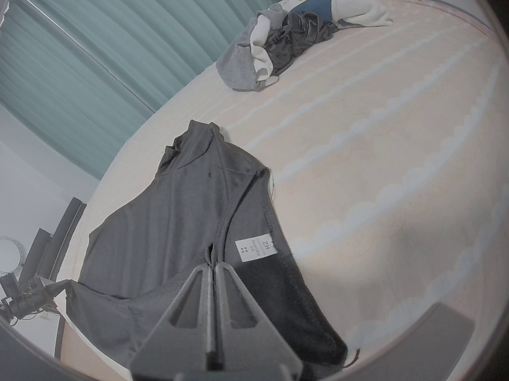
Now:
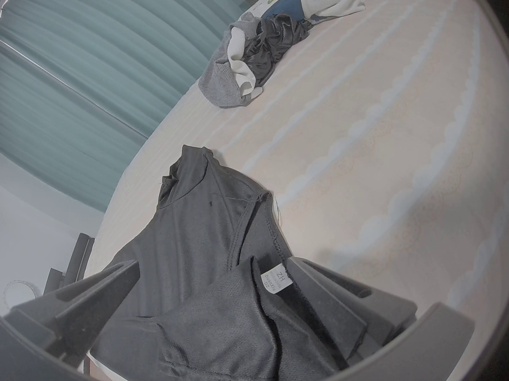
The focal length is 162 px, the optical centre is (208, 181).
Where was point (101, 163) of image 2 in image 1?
[104, 131]
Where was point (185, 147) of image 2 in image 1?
[192, 122]
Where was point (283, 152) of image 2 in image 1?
[287, 136]
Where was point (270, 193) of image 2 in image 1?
[268, 169]
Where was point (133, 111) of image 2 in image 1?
[145, 82]
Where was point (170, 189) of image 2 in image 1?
[172, 159]
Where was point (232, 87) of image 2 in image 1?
[248, 70]
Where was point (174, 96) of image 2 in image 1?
[189, 74]
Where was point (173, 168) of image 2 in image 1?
[178, 140]
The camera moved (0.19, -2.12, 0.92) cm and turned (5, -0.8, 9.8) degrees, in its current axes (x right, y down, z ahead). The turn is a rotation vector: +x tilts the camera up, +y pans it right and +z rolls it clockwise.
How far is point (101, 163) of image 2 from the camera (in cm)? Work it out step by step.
Match in image 1: (104, 131)
Lens distortion: too large to triangulate
Estimated depth ≈ 180.8 cm
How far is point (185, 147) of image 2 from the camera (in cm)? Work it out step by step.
Match in image 1: (192, 122)
Lens distortion: small
With the camera's turn undone = (192, 122) rotated by (-5, 0.8, -9.8) degrees = (186, 141)
Parallax in y = 141 - 147 = -6 px, too small to triangulate
Estimated depth ≈ 40.4 cm
